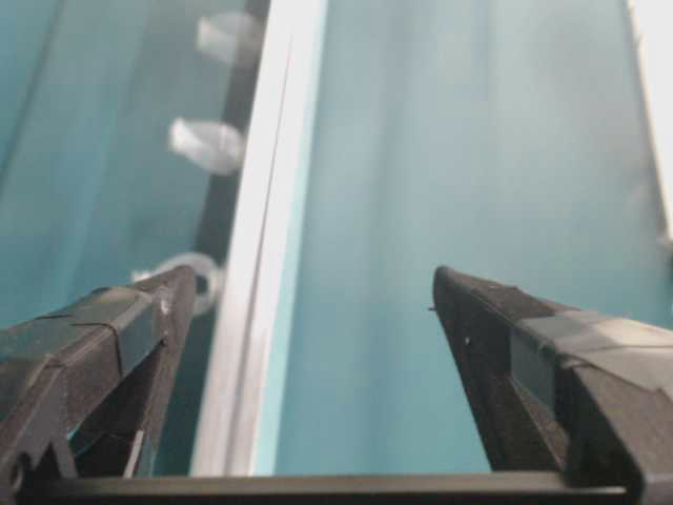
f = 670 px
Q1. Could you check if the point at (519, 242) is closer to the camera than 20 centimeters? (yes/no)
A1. no

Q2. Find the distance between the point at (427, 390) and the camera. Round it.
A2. 42 centimeters

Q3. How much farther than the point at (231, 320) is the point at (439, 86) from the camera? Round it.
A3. 10 centimeters

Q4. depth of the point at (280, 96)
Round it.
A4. 45 centimeters

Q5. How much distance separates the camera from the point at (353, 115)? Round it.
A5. 48 centimeters

